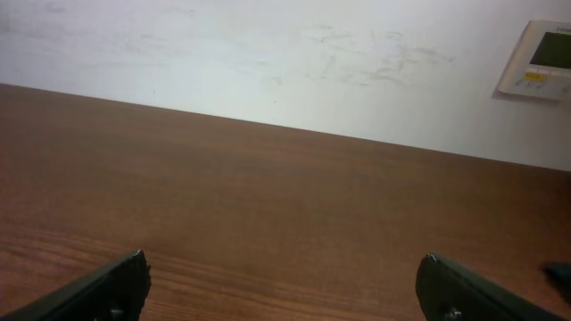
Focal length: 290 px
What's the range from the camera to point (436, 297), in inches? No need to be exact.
3 inches.
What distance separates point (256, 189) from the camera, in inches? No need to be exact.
17 inches.
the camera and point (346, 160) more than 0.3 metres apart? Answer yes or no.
Yes.
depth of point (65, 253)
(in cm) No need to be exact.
29 centimetres.
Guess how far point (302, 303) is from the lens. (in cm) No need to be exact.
27 centimetres.
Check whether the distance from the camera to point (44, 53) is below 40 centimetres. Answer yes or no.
No.
